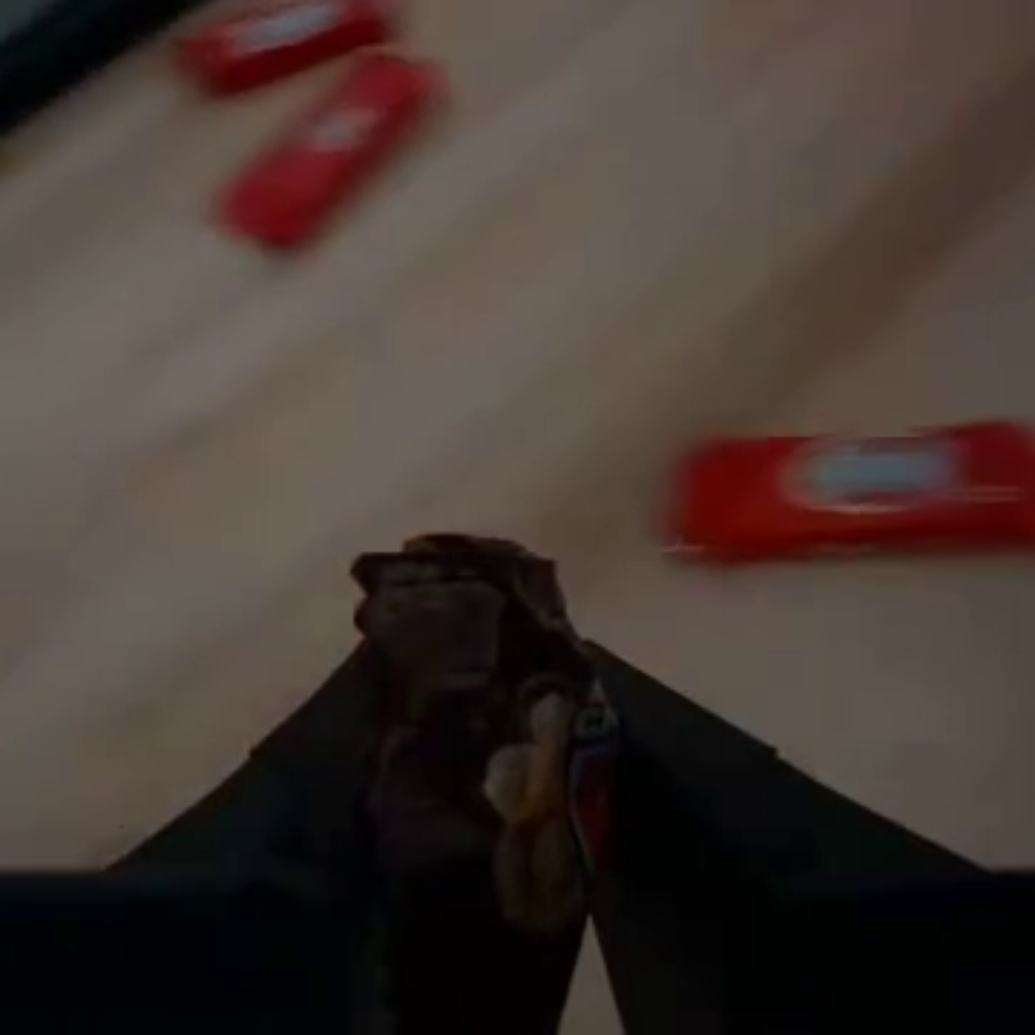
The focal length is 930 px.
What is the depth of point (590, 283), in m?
0.274
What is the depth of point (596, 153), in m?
0.296
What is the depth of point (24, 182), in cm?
32.7
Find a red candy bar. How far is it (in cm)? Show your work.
Pixel: (964, 487)
Endpoints: (882, 438), (886, 547)
Size in the image = √((886 − 882)² + (547 − 438)²) = 109 px
True size ≈ 2.8 cm
Depth = focal length × true size ÷ size in the image = 930 × 2.8 ÷ 109 = 23.9 cm
